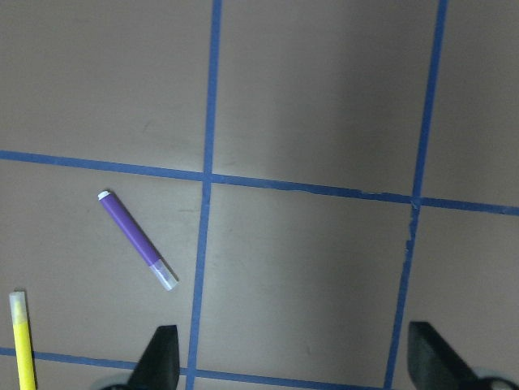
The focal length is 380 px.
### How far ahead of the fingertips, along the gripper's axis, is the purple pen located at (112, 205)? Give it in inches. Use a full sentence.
Only counting the approach direction, the purple pen located at (112, 205) is forward of the fingertip plane by 10in.

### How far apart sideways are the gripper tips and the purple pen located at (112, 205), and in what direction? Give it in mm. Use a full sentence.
The lateral move that lines the hand up with the purple pen located at (112, 205) is 182mm left.

